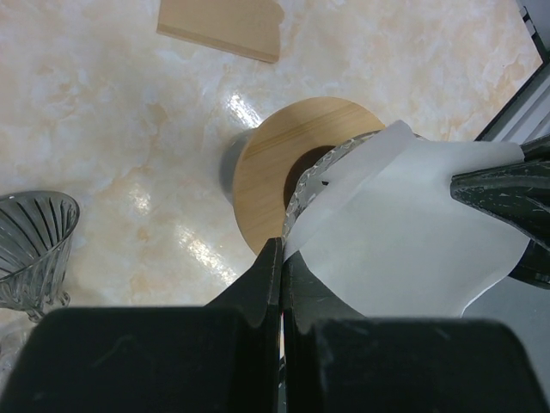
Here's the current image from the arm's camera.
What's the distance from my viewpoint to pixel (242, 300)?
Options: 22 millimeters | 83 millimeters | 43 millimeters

83 millimeters

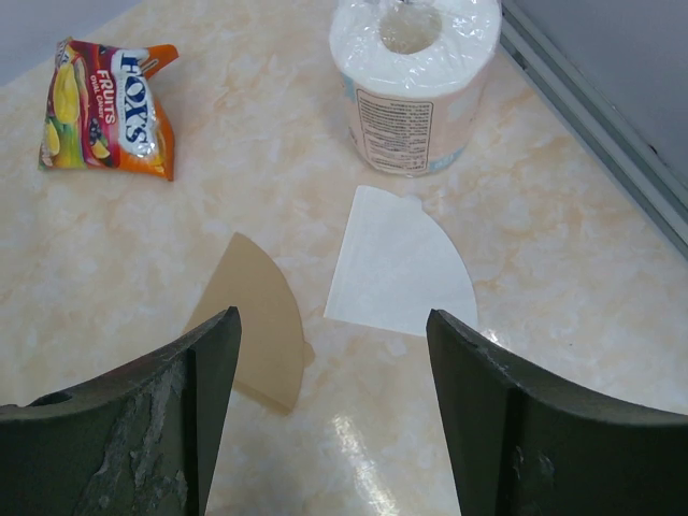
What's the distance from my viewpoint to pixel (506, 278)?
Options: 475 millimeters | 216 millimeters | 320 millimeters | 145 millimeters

320 millimeters

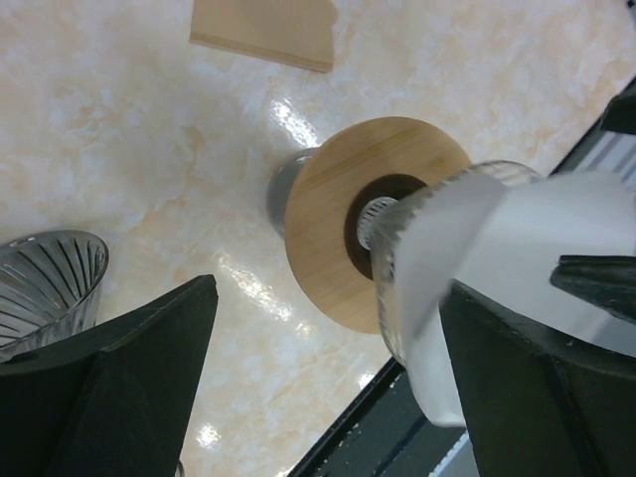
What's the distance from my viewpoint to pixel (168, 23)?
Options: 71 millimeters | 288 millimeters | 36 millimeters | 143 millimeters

288 millimeters

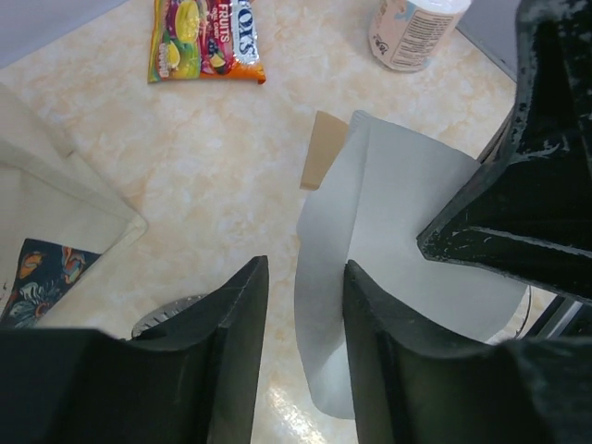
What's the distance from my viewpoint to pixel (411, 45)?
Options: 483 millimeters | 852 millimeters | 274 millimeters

483 millimeters

